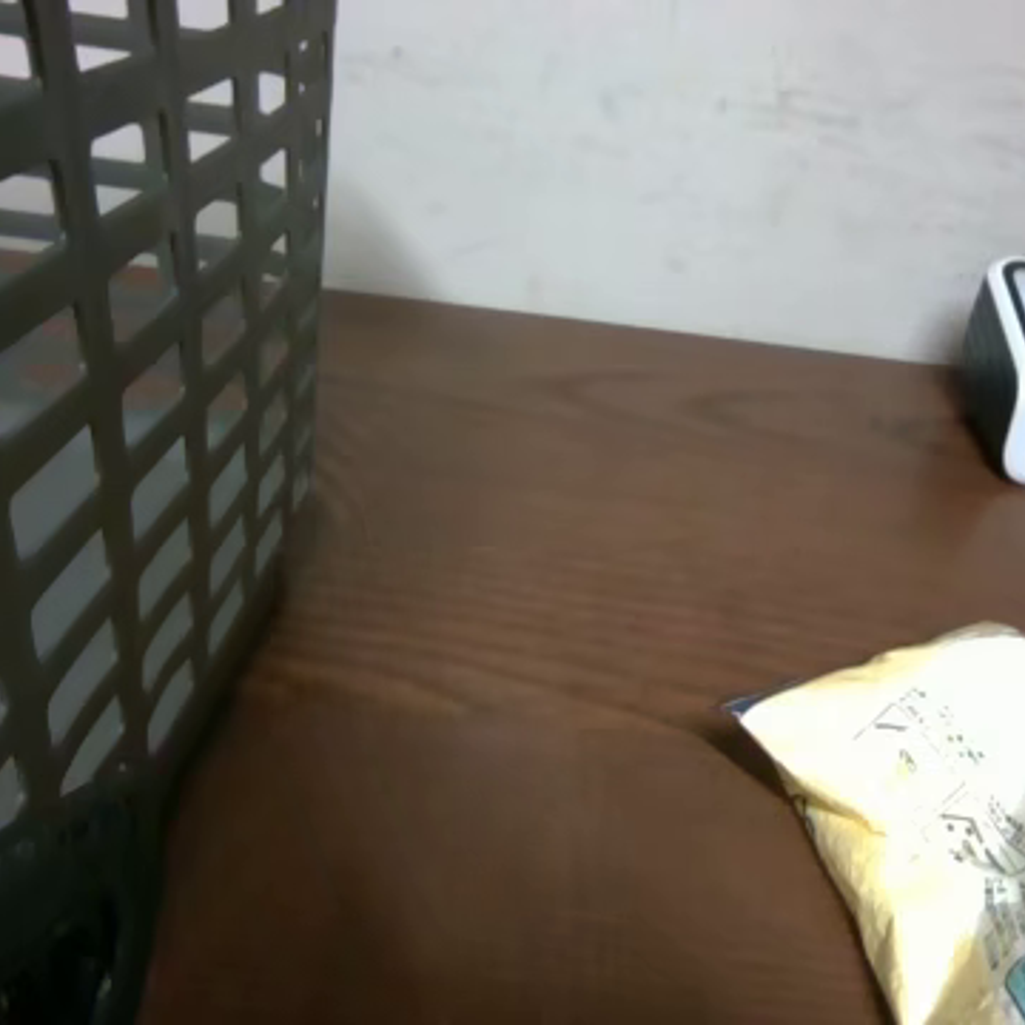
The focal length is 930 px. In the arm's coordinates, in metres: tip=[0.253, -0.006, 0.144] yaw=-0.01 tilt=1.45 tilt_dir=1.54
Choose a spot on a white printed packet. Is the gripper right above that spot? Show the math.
White printed packet: pixel (949, 750)
Where the gripper would land: below the image
Gap right in the image: about 0.106 m
Gap up in the image: about 0.123 m
Image right, in the arm's axes = (cos(yaw), sin(yaw)) = (cos(-0.01), sin(-0.01)) = (1.000, -0.010)
Image up, in the arm's axes = (-sin(yaw), cos(yaw)) = (0.010, 1.000)
Move = gap right * image right + gap up * image up = 0.106 * (1.000, -0.010) + 0.123 * (0.010, 1.000) = (0.107, 0.122) m
Goal = tip + move = (0.253, -0.006) + (0.107, 0.122) = (0.360, 0.116) m
Distance to move = sqrt(0.107^2 + 0.122^2) = 0.162 m
Lined up (within 0.02 m)? 0.162 >= 0.02, so no
